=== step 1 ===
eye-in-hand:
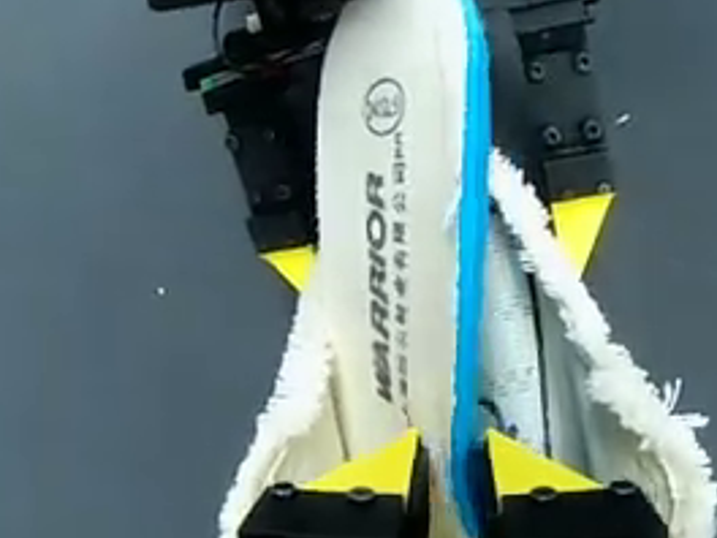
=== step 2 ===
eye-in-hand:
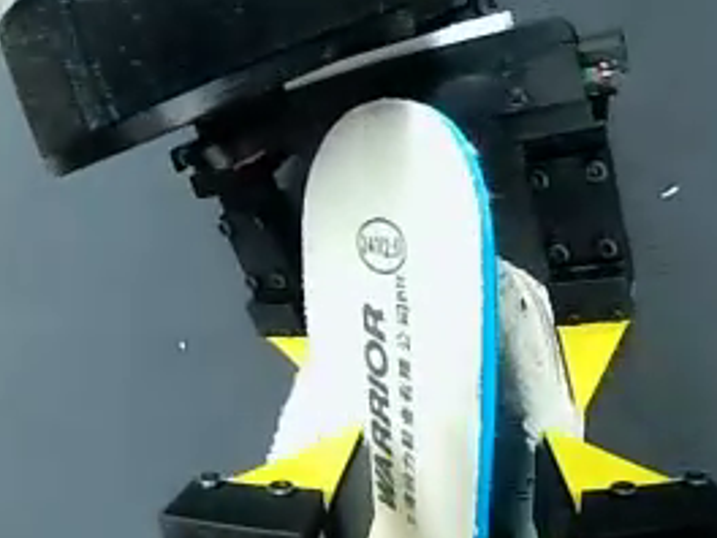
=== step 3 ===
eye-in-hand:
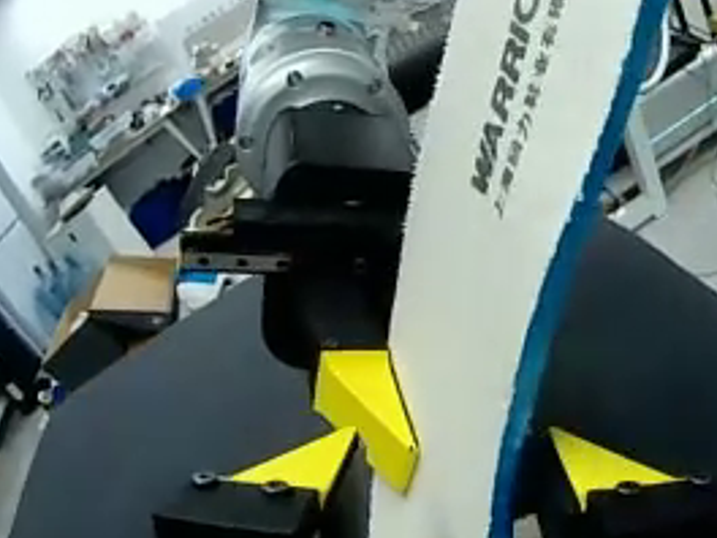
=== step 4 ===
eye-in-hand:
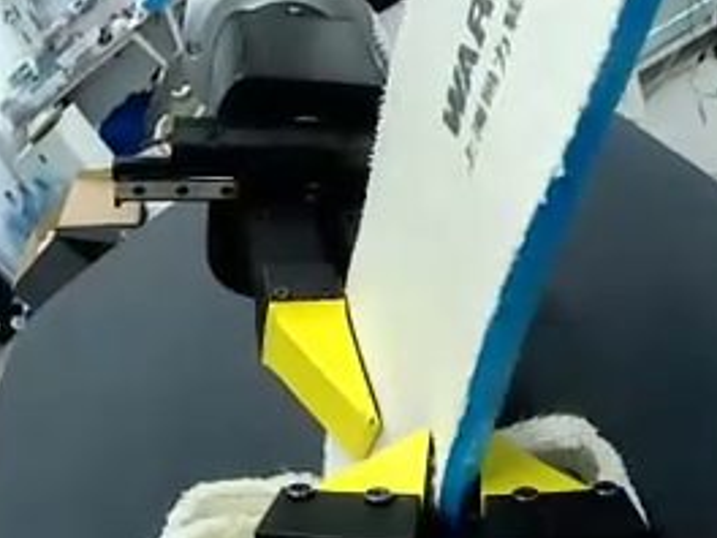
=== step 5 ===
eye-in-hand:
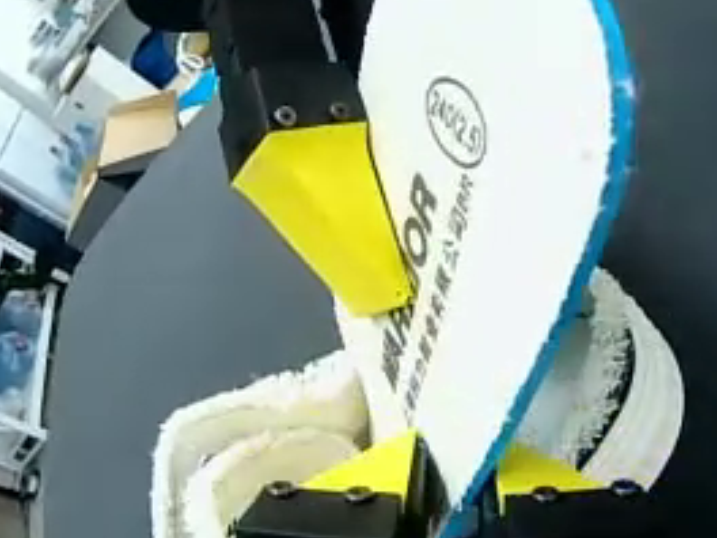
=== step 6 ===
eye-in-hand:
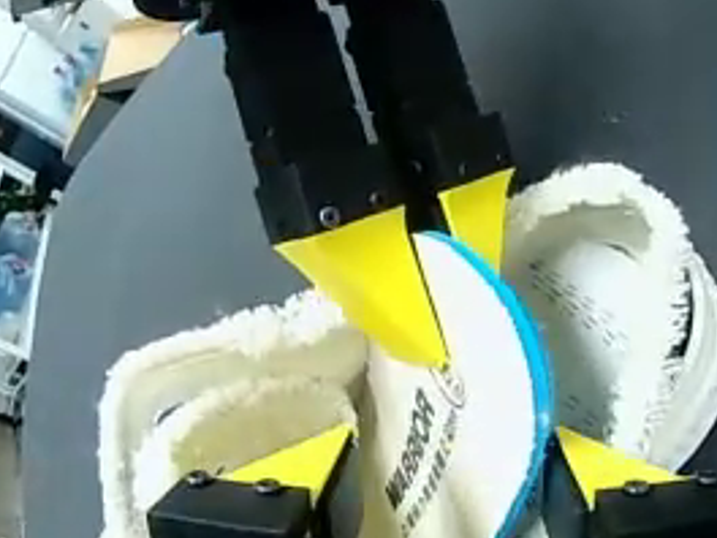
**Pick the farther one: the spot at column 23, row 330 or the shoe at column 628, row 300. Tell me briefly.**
The farther one is the spot at column 23, row 330.

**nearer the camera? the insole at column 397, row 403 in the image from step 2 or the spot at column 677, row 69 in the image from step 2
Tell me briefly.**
the insole at column 397, row 403 in the image from step 2

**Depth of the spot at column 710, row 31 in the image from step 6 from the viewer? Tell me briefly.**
Approximately 159 mm.

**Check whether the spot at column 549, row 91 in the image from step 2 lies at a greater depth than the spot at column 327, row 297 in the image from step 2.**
No.

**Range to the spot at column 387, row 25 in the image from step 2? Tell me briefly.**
Depth: 89 mm.

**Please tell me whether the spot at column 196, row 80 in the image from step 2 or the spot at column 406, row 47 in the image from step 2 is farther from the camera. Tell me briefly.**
I think the spot at column 406, row 47 in the image from step 2.

